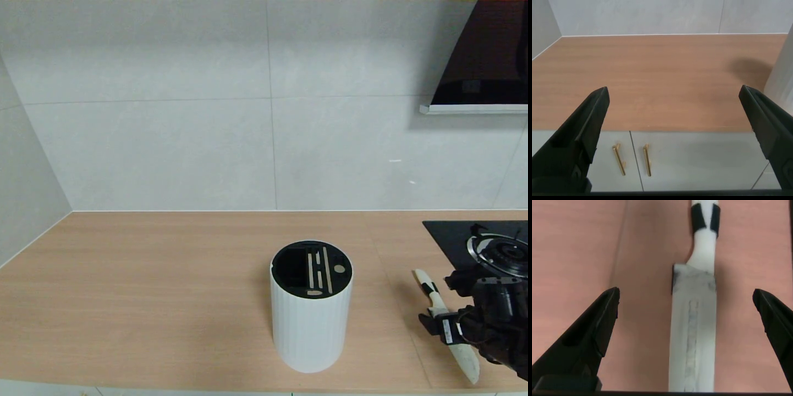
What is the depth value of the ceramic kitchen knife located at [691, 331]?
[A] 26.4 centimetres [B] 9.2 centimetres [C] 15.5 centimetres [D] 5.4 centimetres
[C] 15.5 centimetres
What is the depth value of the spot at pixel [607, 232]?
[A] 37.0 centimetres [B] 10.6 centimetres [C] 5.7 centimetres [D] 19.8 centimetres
[D] 19.8 centimetres
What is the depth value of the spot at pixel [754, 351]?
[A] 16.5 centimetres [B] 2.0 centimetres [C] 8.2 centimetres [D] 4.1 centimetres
[A] 16.5 centimetres
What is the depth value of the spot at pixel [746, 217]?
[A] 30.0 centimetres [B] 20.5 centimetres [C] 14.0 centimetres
[B] 20.5 centimetres
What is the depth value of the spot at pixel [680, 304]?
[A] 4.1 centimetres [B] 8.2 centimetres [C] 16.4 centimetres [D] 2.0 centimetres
[C] 16.4 centimetres
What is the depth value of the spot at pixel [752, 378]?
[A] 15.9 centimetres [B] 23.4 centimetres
[A] 15.9 centimetres
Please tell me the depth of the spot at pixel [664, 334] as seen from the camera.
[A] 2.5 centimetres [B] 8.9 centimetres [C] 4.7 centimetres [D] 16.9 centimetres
[D] 16.9 centimetres
